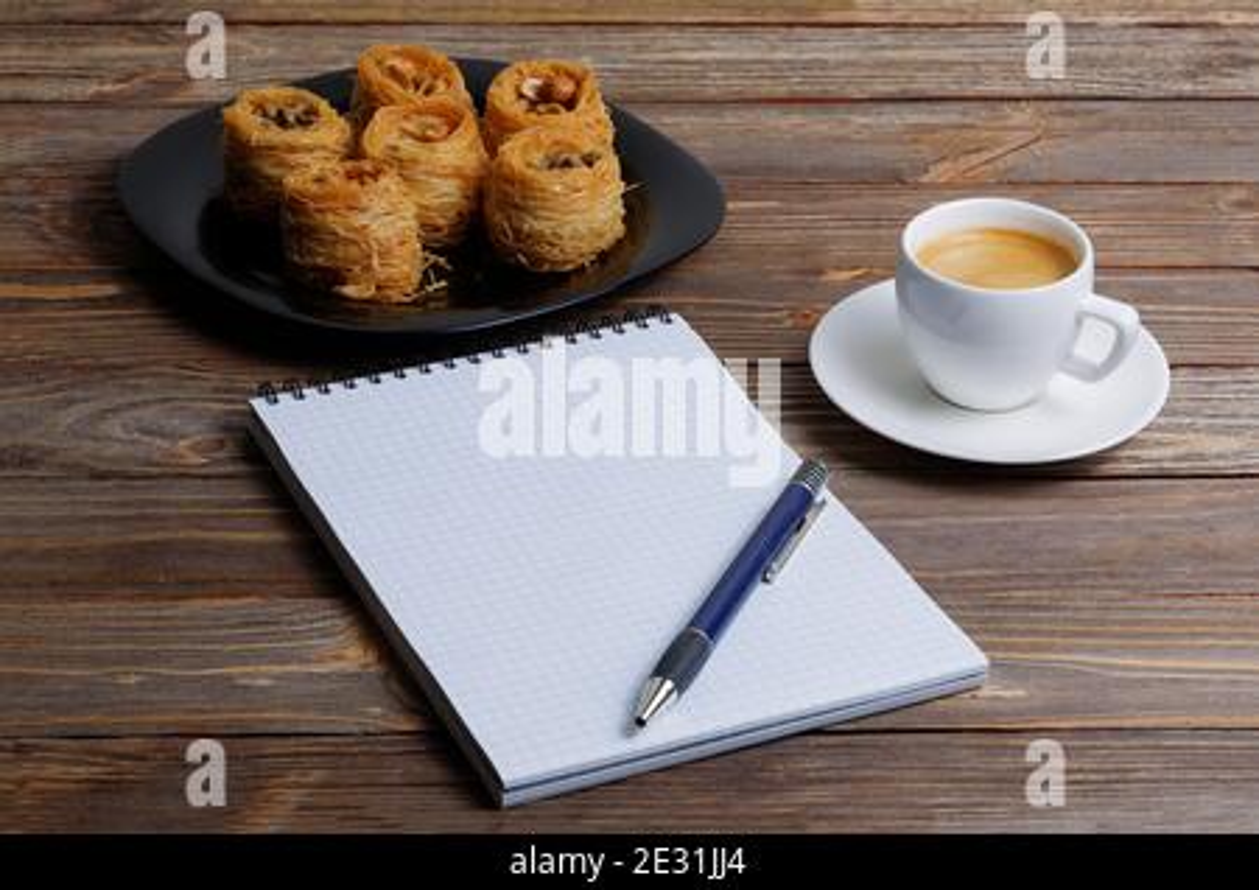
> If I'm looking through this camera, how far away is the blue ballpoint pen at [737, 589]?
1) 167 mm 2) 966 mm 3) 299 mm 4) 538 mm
2) 966 mm
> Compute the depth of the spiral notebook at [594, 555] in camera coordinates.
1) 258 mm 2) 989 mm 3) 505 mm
2) 989 mm
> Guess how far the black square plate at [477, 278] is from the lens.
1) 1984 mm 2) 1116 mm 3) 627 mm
2) 1116 mm
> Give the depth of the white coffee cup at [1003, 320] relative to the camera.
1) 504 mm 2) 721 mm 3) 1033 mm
3) 1033 mm
